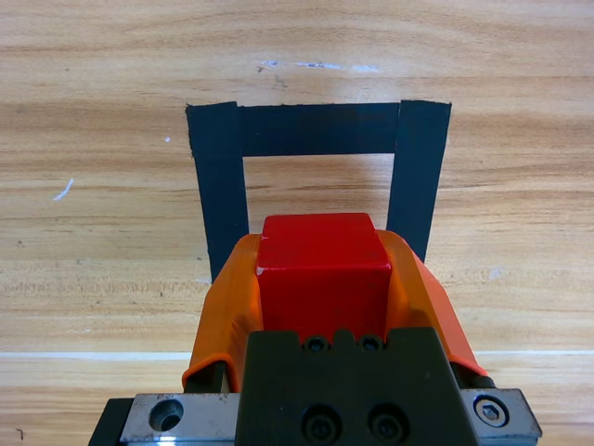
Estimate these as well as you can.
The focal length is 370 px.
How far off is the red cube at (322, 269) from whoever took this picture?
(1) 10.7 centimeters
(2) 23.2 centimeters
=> (1) 10.7 centimeters
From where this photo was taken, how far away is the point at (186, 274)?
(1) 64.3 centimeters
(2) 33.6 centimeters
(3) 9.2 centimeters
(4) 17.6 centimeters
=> (4) 17.6 centimeters
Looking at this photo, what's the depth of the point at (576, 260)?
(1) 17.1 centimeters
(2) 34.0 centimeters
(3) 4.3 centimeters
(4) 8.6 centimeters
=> (1) 17.1 centimeters
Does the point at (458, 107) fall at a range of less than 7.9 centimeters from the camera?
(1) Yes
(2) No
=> (2) No
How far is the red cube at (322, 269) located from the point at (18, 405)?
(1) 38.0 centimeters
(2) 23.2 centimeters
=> (2) 23.2 centimeters
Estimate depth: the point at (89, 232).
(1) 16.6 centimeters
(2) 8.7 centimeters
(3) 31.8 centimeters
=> (1) 16.6 centimeters
